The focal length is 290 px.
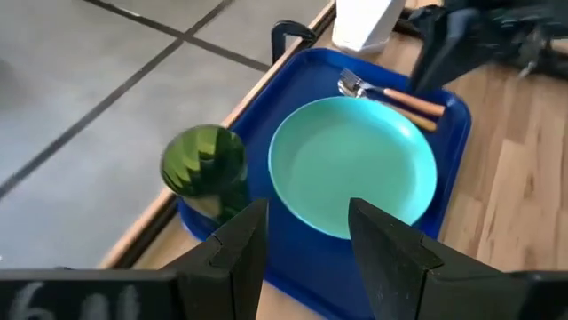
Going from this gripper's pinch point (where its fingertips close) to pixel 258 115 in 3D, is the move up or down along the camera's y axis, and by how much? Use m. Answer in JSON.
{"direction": "up", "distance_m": 0.107}

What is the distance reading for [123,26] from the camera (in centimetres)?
224.0

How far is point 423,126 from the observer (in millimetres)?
514

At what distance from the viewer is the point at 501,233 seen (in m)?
0.416

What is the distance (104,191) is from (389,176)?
149.9cm

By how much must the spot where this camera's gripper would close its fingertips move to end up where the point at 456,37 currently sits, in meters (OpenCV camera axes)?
(0.148, -0.135, 0.154)

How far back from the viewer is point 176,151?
314 millimetres

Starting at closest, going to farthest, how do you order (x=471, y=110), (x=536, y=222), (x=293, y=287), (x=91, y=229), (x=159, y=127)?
(x=293, y=287) < (x=536, y=222) < (x=471, y=110) < (x=91, y=229) < (x=159, y=127)

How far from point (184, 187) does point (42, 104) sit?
209.9 cm

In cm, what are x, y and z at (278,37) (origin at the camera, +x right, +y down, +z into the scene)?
(-1.7, -28.4, 65.3)

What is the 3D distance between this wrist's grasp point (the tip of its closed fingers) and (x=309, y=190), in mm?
341

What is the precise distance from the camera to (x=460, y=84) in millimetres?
582

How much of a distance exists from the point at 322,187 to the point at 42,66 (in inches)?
96.74

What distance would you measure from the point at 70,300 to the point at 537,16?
306 millimetres

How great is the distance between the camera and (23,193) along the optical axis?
4.827 ft

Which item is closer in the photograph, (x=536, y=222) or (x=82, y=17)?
(x=536, y=222)

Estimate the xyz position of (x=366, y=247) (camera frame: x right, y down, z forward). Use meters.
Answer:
(0.025, 0.026, 0.088)

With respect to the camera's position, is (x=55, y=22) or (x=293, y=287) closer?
(x=293, y=287)

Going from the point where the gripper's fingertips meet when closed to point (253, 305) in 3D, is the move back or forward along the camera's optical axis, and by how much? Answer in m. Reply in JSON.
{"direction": "back", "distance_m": 0.029}

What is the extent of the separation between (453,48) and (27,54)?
2.797 metres

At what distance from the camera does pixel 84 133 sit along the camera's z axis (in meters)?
1.673

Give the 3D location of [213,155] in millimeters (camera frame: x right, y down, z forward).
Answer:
(-87, -9, 344)

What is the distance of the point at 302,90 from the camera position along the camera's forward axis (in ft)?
1.893

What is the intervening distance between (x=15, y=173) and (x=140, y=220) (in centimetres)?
166.6

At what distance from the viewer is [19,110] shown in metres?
1.776

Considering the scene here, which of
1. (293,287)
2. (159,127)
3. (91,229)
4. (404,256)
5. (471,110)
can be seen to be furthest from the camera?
(159,127)

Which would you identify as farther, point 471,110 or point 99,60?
point 99,60
